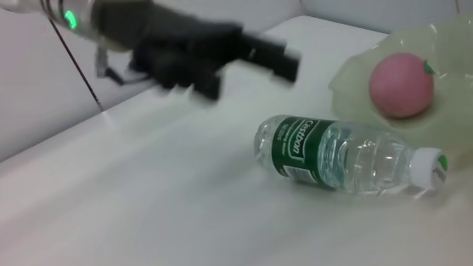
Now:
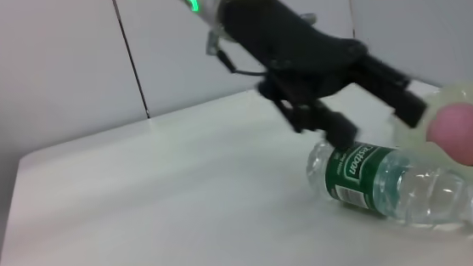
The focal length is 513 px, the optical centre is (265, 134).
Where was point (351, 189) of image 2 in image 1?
[298, 168]
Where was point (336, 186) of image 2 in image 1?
[284, 166]
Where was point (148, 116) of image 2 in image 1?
[101, 109]
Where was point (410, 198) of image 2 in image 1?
[356, 169]
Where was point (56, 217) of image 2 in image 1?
[19, 238]
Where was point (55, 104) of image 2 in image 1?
[1, 115]
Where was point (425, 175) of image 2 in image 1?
[365, 145]
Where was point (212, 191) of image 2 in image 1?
[170, 185]
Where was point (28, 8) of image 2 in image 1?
out of view
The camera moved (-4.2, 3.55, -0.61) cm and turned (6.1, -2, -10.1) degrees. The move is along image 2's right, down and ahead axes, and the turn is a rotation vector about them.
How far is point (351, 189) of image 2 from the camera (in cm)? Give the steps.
In image 1: (298, 168)
Lens distortion: small
Without the rotation = (298, 168) rotated by (-6.1, 2, 10.1) degrees = (305, 230)
Shift in x = 305 - 351 = -46 px
Pixels from centre = 305 - 265 = 40 px
Depth = (focal length · move right - pixels from centre · move ahead) / shift = (513 · (-4.2) - 40 · (-0.61)) / (-46) = (-2154.6 - (-24.4)) / (-46) = -2130.2 / (-46) = 46.3 cm
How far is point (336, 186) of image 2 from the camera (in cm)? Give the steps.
In image 1: (284, 166)
Lens distortion: small
Without the rotation = (284, 166) rotated by (-6.1, 2, 10.1) degrees = (291, 226)
Shift in x = 291 - 336 = -45 px
Pixels from centre = 291 - 265 = 26 px
Depth = (focal length · move right - pixels from centre · move ahead) / shift = (513 · (-4.2) - 26 · (-0.61)) / (-45) = (-2154.6 - (-15.86)) / (-45) = -2138.74 / (-45) = 47.5 cm
